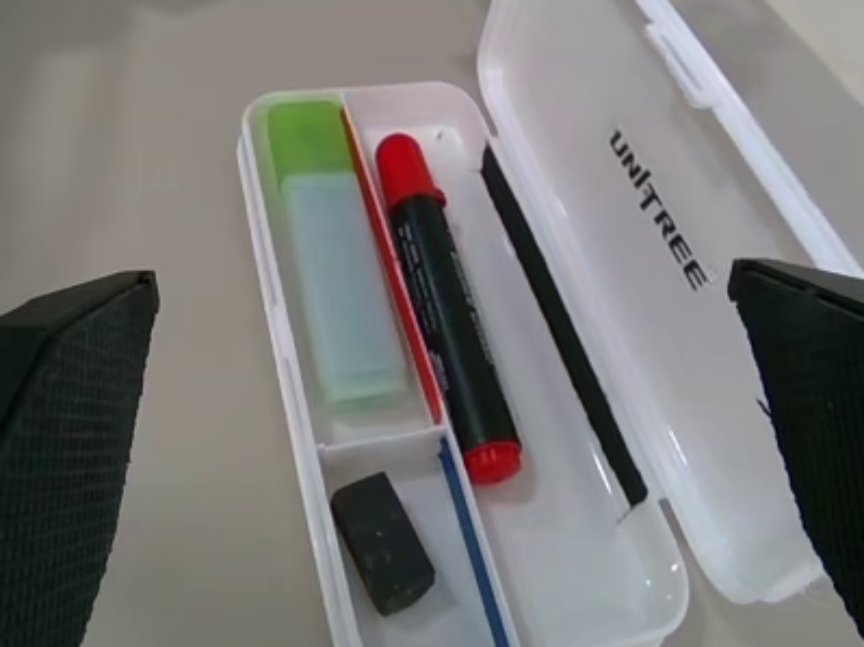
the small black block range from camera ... 21 centimetres
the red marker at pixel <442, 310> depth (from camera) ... 26 centimetres
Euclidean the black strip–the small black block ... 9 centimetres
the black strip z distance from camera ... 27 centimetres
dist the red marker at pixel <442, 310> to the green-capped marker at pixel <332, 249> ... 4 centimetres
